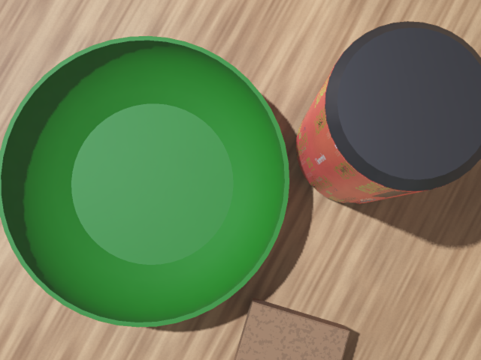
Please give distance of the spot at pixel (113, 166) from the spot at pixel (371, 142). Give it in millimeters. approx. 169 mm
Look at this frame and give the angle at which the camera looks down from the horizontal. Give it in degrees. approx. 85°
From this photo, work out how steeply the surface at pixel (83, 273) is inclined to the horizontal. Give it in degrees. approx. 42°
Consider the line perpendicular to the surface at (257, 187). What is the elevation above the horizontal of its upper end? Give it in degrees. approx. 52°
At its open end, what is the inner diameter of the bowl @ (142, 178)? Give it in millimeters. approx. 147 mm
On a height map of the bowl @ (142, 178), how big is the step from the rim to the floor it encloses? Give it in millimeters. approx. 32 mm
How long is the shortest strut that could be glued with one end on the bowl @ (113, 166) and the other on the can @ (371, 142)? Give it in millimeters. approx. 9 mm
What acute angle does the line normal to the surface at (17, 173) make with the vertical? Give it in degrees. approx. 61°
